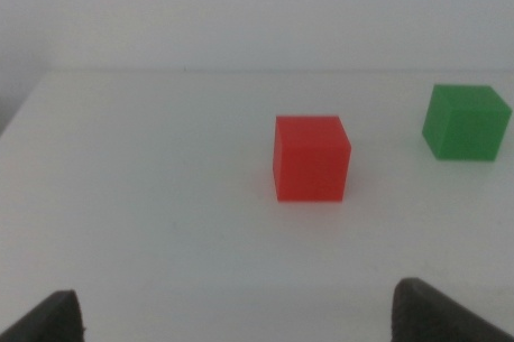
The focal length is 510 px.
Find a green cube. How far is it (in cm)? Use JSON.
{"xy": [467, 122], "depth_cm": 42.7}
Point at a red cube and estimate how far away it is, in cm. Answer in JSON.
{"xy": [312, 158], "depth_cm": 37.4}
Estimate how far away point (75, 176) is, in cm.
42.2
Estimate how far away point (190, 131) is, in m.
0.489
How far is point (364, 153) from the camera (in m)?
0.448
